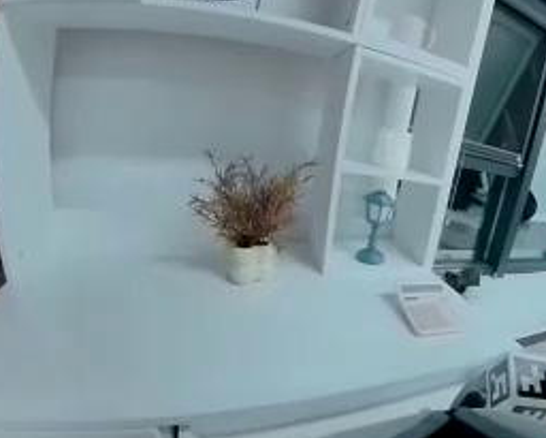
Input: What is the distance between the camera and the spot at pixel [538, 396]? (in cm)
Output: Looking through the camera, the spot at pixel [538, 396] is about 22.9cm away.
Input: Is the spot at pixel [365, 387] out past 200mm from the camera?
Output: yes
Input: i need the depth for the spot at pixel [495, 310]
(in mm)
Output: The spot at pixel [495, 310] sits 1306mm from the camera.
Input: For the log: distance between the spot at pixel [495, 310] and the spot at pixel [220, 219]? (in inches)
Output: As the crow flies, the spot at pixel [495, 310] to the spot at pixel [220, 219] is 55.7in.
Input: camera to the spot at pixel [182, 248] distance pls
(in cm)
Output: From the viewpoint of this photo, the spot at pixel [182, 248] is 88.0cm away.
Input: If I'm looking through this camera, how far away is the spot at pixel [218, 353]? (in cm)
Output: Measured from the camera, the spot at pixel [218, 353] is 50.9cm away.
